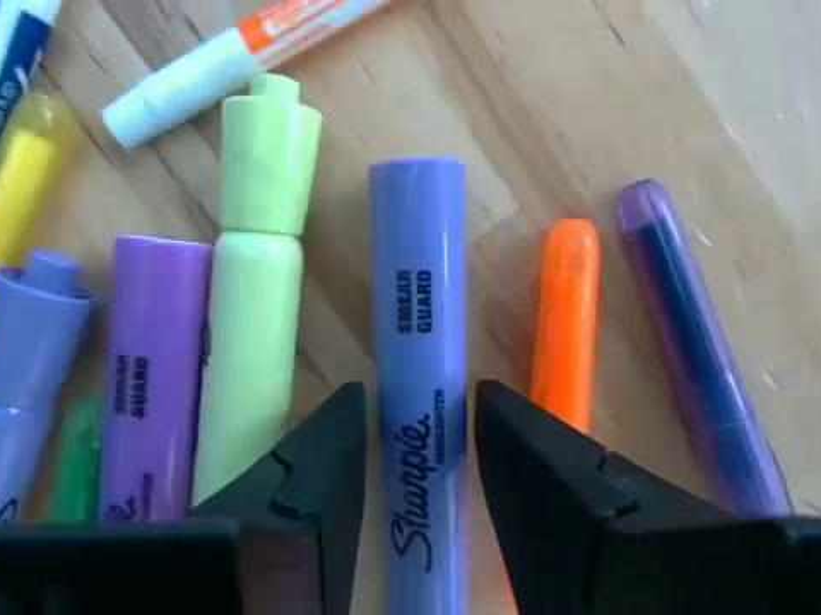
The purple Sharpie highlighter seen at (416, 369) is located 15 millimeters from the end effector's fingertips.
